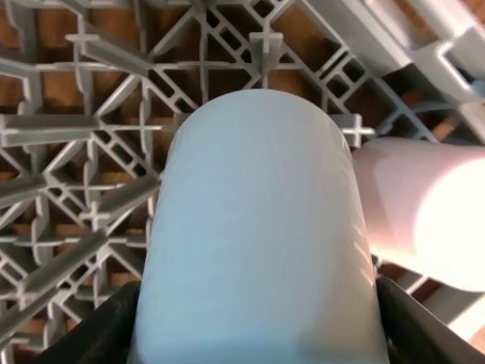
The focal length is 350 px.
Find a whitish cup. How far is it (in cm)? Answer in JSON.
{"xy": [455, 227], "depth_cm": 13.8}
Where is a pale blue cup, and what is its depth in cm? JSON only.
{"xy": [263, 206], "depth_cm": 8.0}
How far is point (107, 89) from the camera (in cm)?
22.3
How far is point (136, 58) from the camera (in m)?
0.186
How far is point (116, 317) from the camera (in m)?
0.073
